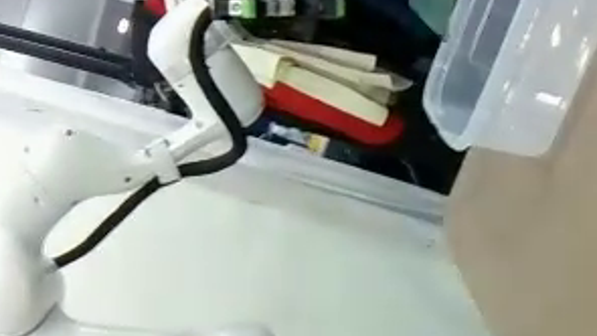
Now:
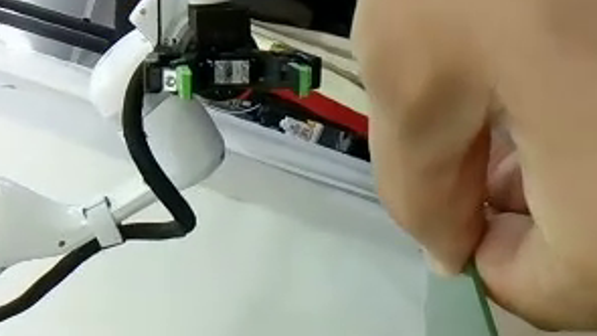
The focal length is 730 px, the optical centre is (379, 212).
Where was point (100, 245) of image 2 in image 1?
[159, 183]
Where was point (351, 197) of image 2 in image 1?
[355, 201]
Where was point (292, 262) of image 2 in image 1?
[307, 259]
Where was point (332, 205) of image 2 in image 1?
[341, 206]
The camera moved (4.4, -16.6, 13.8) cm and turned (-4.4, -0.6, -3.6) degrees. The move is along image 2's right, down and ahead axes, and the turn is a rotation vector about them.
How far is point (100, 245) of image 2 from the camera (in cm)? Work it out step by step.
Same point in image 1: (159, 183)
Lens distortion: too large to triangulate
Depth ≈ 79.1 cm
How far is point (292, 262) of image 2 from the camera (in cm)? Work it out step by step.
Same point in image 1: (307, 259)
Lens distortion: small
With the camera's turn undone = (307, 259) rotated by (4.4, 0.6, 3.6) degrees = (314, 199)
Disparity in y = 199 - 262 = -63 px
Pixels from centre = 199 - 212 = -13 px
Depth = (focal length * move down - pixels from centre * move ahead) / disparity = (730 * (-16.6) - (-13) * 13.8) / (-63) = (-12118 - (-179.4)) / (-63) = -11938.6 / (-63) = 189.5 cm
